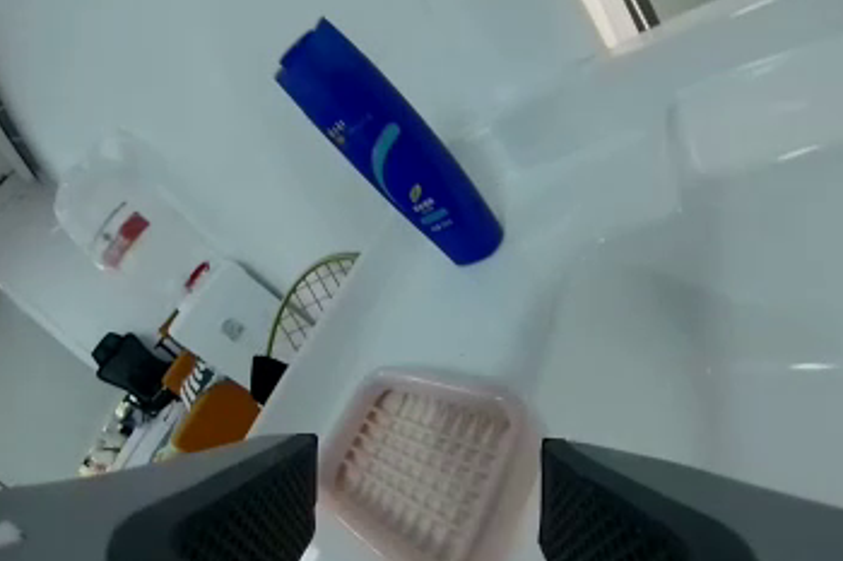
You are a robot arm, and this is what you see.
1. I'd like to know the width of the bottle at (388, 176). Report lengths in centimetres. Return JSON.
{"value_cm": 4.8}
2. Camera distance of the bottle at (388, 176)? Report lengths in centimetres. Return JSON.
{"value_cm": 21.8}
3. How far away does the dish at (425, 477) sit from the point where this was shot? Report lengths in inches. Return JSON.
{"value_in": 6.2}
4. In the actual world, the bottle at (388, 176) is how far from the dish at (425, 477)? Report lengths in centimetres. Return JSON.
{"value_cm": 16.8}
